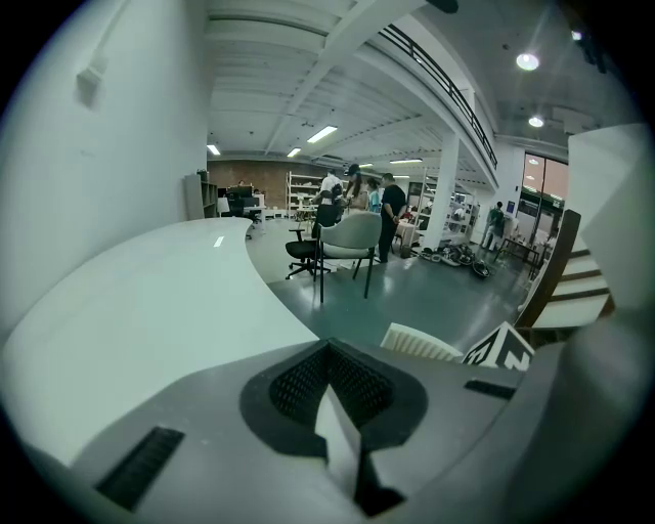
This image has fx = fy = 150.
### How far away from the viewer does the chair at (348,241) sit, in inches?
Roughly 42.1 inches.

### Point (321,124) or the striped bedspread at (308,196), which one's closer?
I'd need a view that shows the striped bedspread, and this one doesn't.

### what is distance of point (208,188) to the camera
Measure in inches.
Roughly 47.5 inches.

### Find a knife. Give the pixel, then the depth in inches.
This image doesn't seem to have a knife in it.

